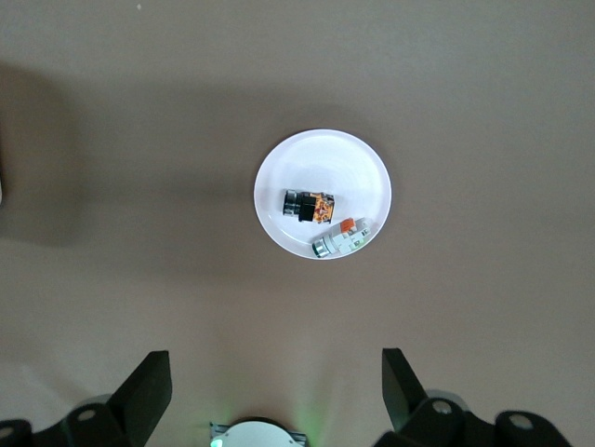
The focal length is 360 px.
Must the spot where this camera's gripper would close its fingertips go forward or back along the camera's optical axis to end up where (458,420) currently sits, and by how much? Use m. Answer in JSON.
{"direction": "back", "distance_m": 0.065}

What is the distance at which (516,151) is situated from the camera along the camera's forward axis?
0.47 meters

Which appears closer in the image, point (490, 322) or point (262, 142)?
point (262, 142)

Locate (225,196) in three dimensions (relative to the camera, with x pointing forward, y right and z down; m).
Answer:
(0.514, -0.106, -0.041)

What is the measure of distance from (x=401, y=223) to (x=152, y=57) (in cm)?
39.5

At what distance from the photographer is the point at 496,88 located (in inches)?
17.28

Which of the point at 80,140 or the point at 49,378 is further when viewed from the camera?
the point at 49,378

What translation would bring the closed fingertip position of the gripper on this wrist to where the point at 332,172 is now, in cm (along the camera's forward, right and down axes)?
(32.4, 5.5, -13.0)

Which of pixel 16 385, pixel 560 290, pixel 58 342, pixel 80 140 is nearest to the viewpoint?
pixel 80 140

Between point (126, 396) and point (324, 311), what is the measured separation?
48.4cm

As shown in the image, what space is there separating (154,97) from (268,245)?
0.831ft

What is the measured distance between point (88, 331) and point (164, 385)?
0.59 metres

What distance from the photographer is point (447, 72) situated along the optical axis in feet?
1.43

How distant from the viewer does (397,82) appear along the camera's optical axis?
44.2 centimetres

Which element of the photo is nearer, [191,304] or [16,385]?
[191,304]

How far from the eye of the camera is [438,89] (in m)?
0.44

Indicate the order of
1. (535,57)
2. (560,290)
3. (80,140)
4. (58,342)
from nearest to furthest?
(535,57) → (80,140) → (560,290) → (58,342)

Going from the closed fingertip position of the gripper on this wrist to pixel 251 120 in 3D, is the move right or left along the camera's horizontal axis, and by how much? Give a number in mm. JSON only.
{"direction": "left", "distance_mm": 52}

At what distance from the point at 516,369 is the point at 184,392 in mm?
594

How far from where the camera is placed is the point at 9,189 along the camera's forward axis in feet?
1.73

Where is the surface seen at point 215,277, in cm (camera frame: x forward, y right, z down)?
(56.8, -13.3, 8.2)

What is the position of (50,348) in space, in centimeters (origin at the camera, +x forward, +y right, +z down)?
(64.8, -45.3, 22.5)

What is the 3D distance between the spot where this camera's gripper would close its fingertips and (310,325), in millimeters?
445

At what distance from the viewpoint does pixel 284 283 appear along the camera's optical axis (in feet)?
1.86

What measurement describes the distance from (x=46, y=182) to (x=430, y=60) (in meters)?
0.55

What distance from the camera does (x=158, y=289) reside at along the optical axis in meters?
0.58

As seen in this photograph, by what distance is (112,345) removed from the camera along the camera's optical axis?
0.64 meters
